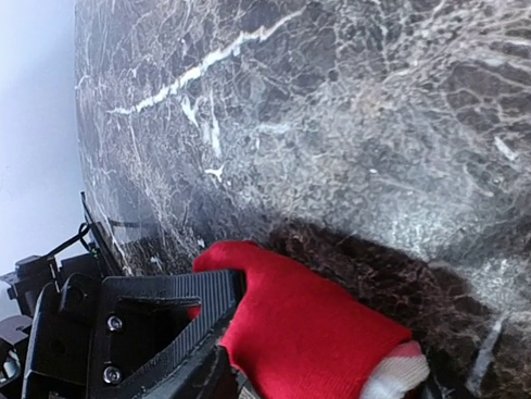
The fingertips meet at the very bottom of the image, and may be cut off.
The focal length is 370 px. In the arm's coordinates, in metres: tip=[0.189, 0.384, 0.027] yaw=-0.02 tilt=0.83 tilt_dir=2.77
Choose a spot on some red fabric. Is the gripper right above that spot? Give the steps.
Red fabric: at (307, 346)
Spot straight below the gripper: (322, 394)
Offset right in the picture ≈ 0.001 m
Offset up in the picture ≈ 0.019 m
Picture right, in the arm's axes = (cos(yaw), sin(yaw)) = (cos(-0.02), sin(-0.02)) = (1.000, -0.020)
Picture up, in the arm's axes = (-sin(yaw), cos(yaw)) = (0.020, 1.000)
Move = offset right * picture right + offset up * picture up = 0.001 * (1.000, -0.020) + 0.019 * (0.020, 1.000) = (0.001, 0.019) m
Target = tip + move = (0.189, 0.384) + (0.001, 0.019) = (0.190, 0.403) m
Distance to move = sqrt(0.001^2 + 0.019^2) = 0.019 m
Lined up (within 0.02 m)? 0.019 < 0.02, so yes
